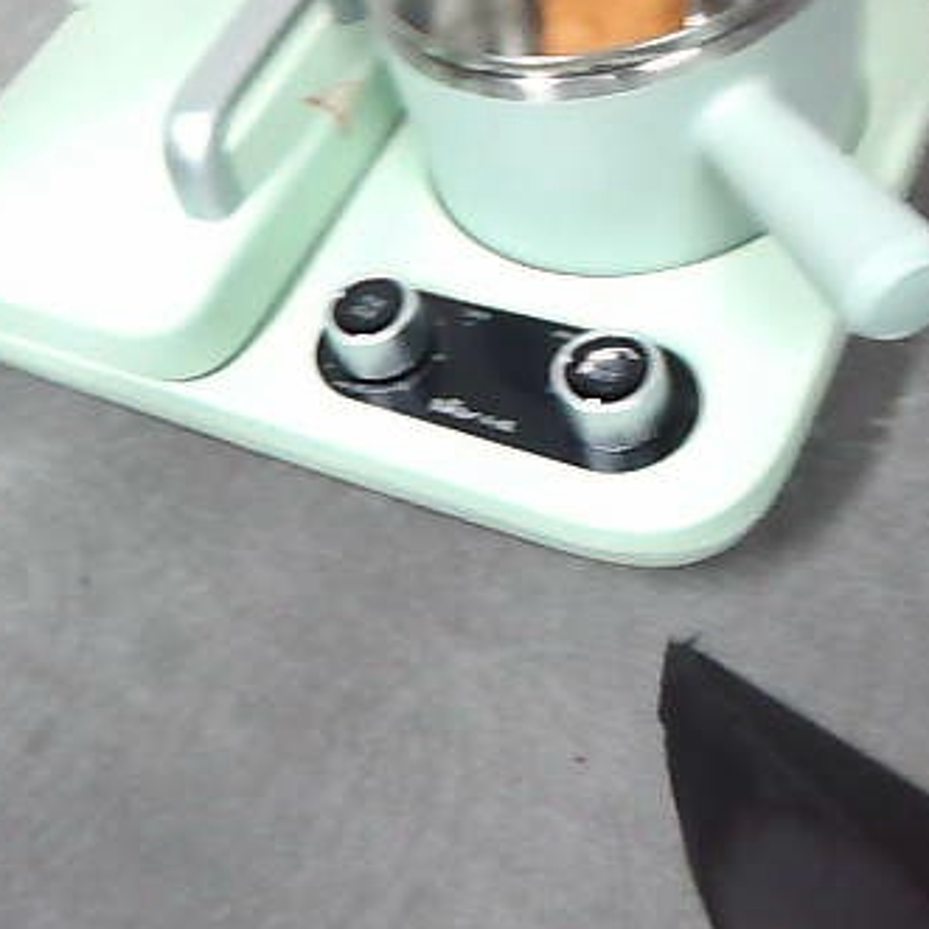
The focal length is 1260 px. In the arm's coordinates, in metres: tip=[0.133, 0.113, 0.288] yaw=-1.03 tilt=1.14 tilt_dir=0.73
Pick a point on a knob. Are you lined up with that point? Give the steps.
Knob: pixel (377, 329)
Going straight down, the gripper lands: below the image
Gap right in the image ≈ -0.043 m
Gap up in the image ≈ 0.233 m
Image right, in the arm's axes = (cos(yaw), sin(yaw)) = (cos(-1.03), sin(-1.03)) = (0.515, -0.857)
Image up, in the arm's axes = (-sin(yaw), cos(yaw)) = (0.857, 0.515)
Move = gap right · image right + gap up · image up = -0.043 · (0.515, -0.857) + 0.233 · (0.857, 0.515) = (0.178, 0.157) m
Goal = tip + move = (0.133, 0.113) + (0.178, 0.157) = (0.311, 0.270) m
Distance to move = √(0.178² + 0.157²) = 0.237 m
Lined up (within 0.02 m)? 0.237 ≥ 0.02, so no
